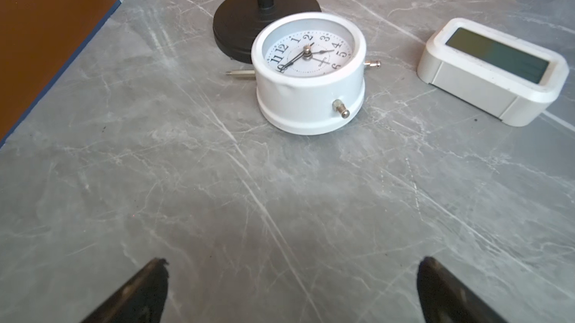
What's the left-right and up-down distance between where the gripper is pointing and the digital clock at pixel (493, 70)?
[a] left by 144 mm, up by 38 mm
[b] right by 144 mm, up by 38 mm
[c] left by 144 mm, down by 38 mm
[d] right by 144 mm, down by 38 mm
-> [b]
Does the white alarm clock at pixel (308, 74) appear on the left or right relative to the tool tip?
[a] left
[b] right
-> [b]
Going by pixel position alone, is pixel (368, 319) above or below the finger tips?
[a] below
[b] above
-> [a]
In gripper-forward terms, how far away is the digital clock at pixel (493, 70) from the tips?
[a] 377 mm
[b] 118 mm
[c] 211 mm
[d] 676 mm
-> [b]
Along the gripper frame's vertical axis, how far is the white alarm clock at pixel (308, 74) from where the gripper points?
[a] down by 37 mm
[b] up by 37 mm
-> [b]
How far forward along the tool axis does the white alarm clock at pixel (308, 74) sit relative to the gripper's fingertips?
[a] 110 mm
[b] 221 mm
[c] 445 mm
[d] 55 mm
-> [a]
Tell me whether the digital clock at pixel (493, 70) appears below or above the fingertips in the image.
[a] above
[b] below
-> [a]
